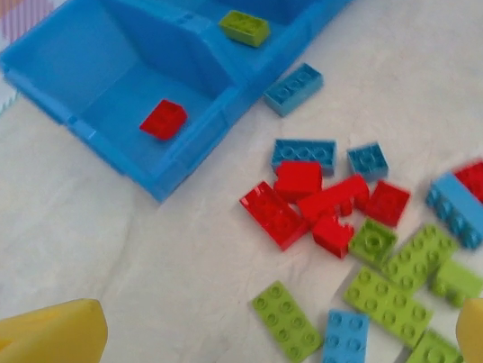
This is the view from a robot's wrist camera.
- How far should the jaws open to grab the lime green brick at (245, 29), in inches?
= 1.5
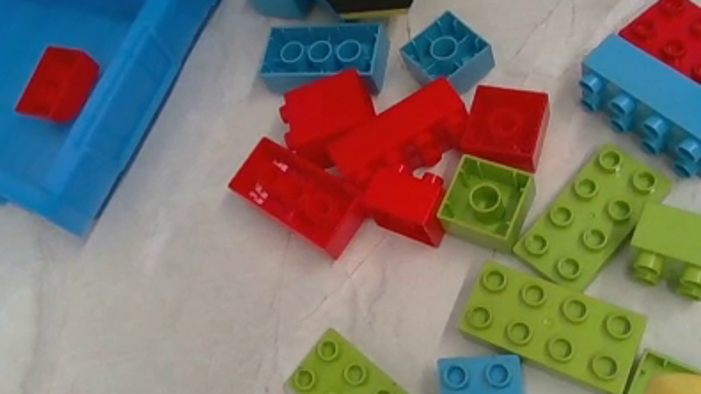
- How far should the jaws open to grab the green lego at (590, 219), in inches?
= 1.2
